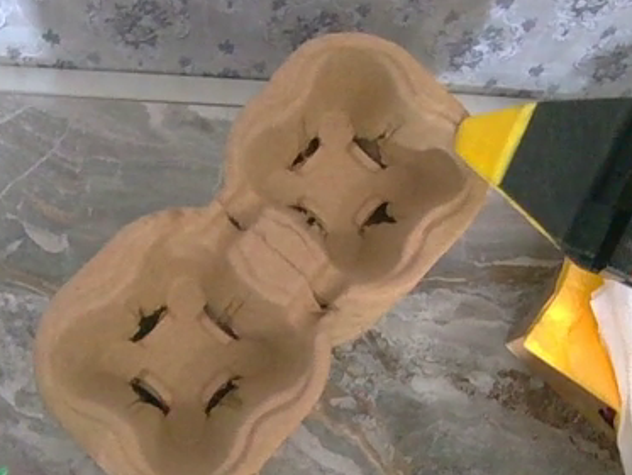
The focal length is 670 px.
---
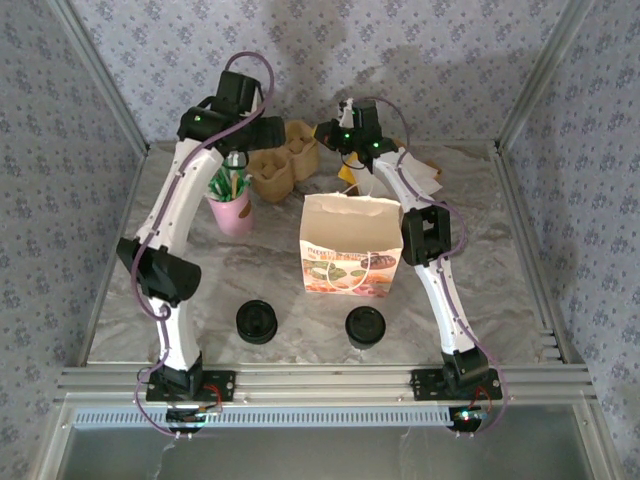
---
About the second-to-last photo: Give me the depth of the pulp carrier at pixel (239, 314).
Approximately 297 mm.
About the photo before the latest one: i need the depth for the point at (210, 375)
I'd say 304 mm.
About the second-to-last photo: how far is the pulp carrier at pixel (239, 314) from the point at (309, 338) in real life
It's about 37 mm.
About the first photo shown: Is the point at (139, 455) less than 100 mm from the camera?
no
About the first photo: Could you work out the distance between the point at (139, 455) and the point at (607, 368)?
About 265 mm apart.
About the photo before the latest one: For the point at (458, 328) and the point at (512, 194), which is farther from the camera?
The point at (458, 328) is deeper.
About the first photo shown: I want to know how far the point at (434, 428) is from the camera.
Roughly 414 mm.
